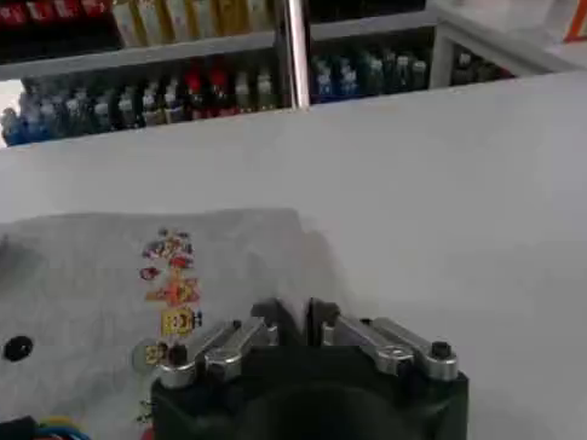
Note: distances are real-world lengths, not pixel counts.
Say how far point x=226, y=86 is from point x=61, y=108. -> about 50.9 cm
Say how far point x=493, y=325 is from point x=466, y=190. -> about 13.9 cm
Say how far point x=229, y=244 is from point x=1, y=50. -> about 124.6 cm
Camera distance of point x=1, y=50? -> about 111.3 cm
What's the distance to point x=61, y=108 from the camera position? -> about 120.6 cm
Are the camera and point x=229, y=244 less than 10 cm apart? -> no
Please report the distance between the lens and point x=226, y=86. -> about 123.1 cm
